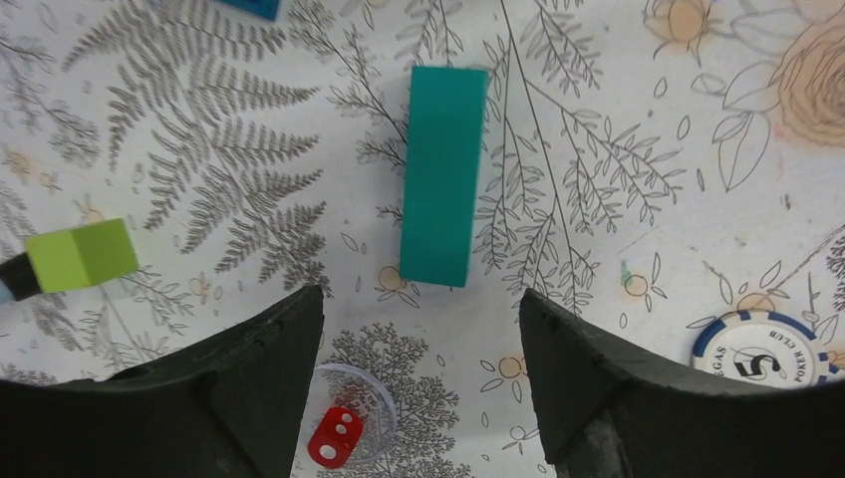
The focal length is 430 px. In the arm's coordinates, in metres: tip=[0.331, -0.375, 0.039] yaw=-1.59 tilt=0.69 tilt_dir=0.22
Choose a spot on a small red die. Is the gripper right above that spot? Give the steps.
Small red die: pixel (336, 437)
Spot straight below the gripper: (424, 288)
Offset right in the picture ≈ -0.036 m
Offset up in the picture ≈ -0.065 m
Picture right, in the arm's axes = (cos(yaw), sin(yaw)) = (cos(-1.59), sin(-1.59)) = (-0.019, -1.000)
Picture up, in the arm's axes = (-sin(yaw), cos(yaw)) = (1.000, -0.019)
Move = offset right × picture right + offset up × picture up = -0.036 × (-0.019, -1.000) + (-0.065) × (1.000, -0.019) = (-0.064, 0.037) m
Goal = tip + move = (0.331, -0.375) + (-0.064, 0.037) = (0.267, -0.338) m
Distance to move = √((-0.064)² + 0.037²) = 0.074 m
Lined up (within 0.02 m)? 0.074 ≥ 0.02, so no
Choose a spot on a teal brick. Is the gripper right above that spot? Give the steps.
Teal brick: pixel (447, 89)
Spot straight below the gripper: (424, 288)
Offset right in the picture ≈ 0.009 m
Offset up in the picture ≈ 0.069 m
Picture right, in the arm's axes = (cos(yaw), sin(yaw)) = (cos(-1.59), sin(-1.59)) = (-0.019, -1.000)
Picture up, in the arm's axes = (-sin(yaw), cos(yaw)) = (1.000, -0.019)
Move = offset right × picture right + offset up × picture up = 0.009 × (-0.019, -1.000) + 0.069 × (1.000, -0.019) = (0.069, -0.010) m
Goal = tip + move = (0.331, -0.375) + (0.069, -0.010) = (0.400, -0.385) m
Distance to move = √(0.069² + (-0.010)²) = 0.070 m
Lined up (within 0.02 m)? 0.070 ≥ 0.02, so no
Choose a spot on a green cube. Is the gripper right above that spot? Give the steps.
Green cube: pixel (80, 256)
Spot straight below the gripper: (424, 288)
Offset right in the picture ≈ -0.136 m
Offset up in the picture ≈ 0.009 m
Picture right, in the arm's axes = (cos(yaw), sin(yaw)) = (cos(-1.59), sin(-1.59)) = (-0.019, -1.000)
Picture up, in the arm's axes = (-sin(yaw), cos(yaw)) = (1.000, -0.019)
Move = offset right × picture right + offset up × picture up = -0.136 × (-0.019, -1.000) + 0.009 × (1.000, -0.019) = (0.012, 0.136) m
Goal = tip + move = (0.331, -0.375) + (0.012, 0.136) = (0.343, -0.239) m
Distance to move = √(0.012² + 0.136²) = 0.137 m
Lined up (within 0.02 m)? 0.137 ≥ 0.02, so no
